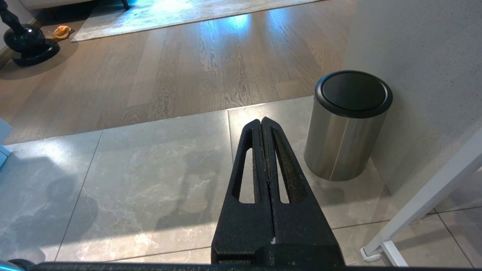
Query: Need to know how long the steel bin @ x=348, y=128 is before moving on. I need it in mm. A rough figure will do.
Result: Roughly 352 mm
